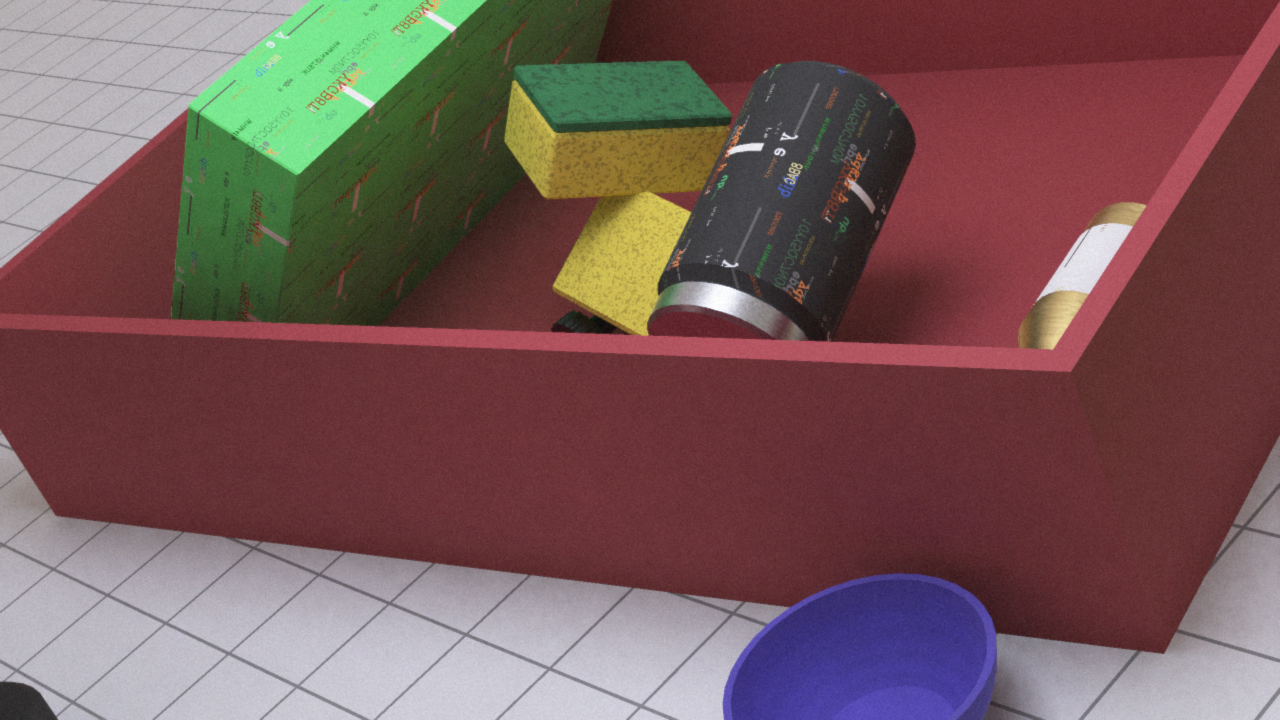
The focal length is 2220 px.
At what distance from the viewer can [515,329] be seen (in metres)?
1.09

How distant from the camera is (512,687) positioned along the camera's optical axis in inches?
33.96

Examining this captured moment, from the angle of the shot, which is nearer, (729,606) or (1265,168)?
(1265,168)

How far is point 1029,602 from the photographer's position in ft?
2.51

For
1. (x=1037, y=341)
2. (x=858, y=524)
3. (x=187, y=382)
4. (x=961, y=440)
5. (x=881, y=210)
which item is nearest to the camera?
(x=961, y=440)

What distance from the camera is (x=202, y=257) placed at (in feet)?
3.30

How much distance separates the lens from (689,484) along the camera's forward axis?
2.704 ft

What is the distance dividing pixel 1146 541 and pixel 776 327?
187mm

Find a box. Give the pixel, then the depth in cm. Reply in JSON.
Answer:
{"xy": [357, 153], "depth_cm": 97.9}

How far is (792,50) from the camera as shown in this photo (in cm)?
119.7

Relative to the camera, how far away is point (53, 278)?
109.8 cm

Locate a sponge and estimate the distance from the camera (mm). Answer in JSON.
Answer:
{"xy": [615, 128], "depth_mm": 968}

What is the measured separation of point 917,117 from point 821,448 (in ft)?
1.27

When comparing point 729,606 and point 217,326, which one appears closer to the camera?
point 729,606

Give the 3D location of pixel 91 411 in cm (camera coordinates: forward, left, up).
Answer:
(103.0, 25.5, -2.4)

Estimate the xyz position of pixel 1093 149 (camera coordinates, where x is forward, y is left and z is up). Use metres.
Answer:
(1.029, -0.210, 0.098)

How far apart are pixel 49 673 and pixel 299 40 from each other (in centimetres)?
30.5

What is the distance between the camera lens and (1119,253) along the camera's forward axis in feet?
2.40

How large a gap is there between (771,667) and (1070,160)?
14.12 inches
